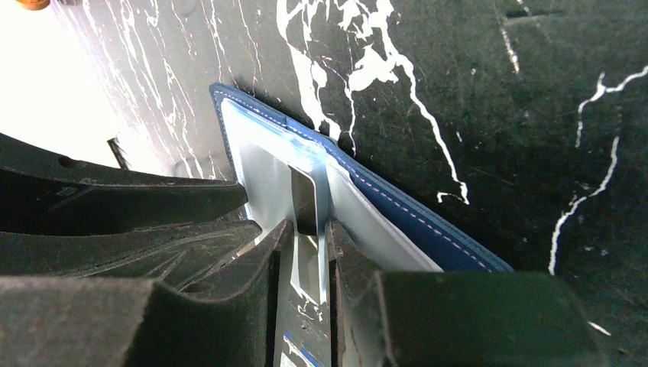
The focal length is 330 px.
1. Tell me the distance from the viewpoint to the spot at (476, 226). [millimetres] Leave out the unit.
95
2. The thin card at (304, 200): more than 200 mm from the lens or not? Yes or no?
no
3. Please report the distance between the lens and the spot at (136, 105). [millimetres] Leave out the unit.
348
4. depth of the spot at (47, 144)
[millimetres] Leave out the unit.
563
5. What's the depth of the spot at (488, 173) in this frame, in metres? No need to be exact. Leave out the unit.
0.08
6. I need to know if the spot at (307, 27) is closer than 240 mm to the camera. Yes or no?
yes
